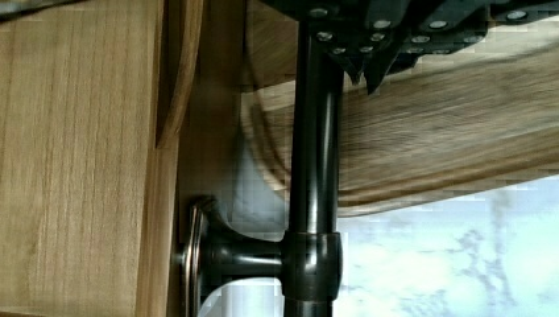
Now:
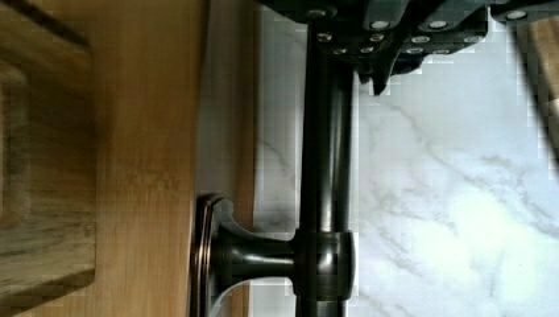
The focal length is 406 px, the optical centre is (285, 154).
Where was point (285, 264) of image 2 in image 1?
moved
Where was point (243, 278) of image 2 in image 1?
moved
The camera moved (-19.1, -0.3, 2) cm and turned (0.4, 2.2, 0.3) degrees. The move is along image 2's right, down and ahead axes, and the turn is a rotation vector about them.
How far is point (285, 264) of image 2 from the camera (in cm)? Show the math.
In image 1: it moved, so can't triangulate
Depth by eye ≈ 16.1 cm
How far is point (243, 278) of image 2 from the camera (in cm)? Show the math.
In image 1: it moved, so can't triangulate
Depth by eye ≈ 15.8 cm
